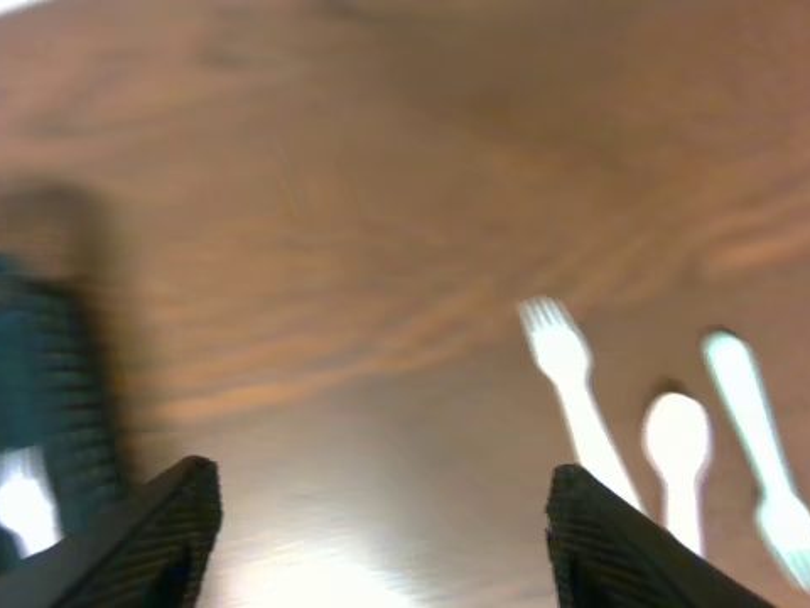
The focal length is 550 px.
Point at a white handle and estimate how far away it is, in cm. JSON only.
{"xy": [731, 362], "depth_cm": 35.0}
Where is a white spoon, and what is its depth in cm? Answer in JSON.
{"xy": [679, 446], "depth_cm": 35.0}
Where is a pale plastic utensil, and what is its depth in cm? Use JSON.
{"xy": [787, 524], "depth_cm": 33.9}
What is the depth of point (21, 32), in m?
0.411
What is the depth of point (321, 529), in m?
0.363
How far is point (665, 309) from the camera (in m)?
0.359
